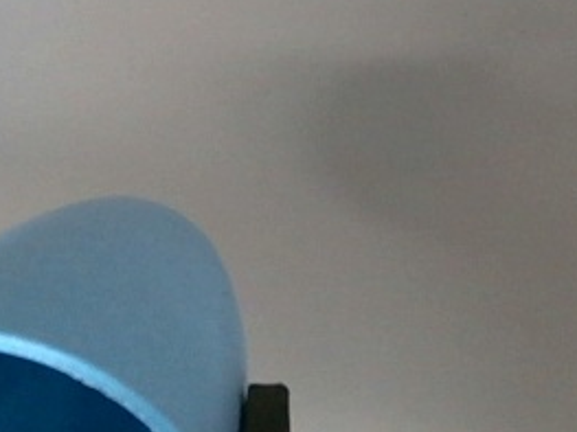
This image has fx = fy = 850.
### How far back is the spot at pixel (x=47, y=169) relative to the cup at (x=9, y=413), as seen by the camera in mm? Just the number.
304

### Estimate how far from the lens the spot at pixel (x=97, y=340) is. (in mm) Just the number.
125

### The spot at pixel (x=560, y=104) vs the spot at pixel (x=145, y=380): how much deeper into the scene is the first in mm? Just the number.
192

### Not the pixel distance, the real one: how far is the cup at (x=9, y=413) from the spot at pixel (x=363, y=226) in mm? Just the number.
222

### From this vantage point, how far off is the spot at pixel (x=80, y=71) in mm? Just the number.
451

### By what amount is the spot at pixel (x=317, y=402) deeper than the spot at pixel (x=363, y=226) in mm? Just the number.
65

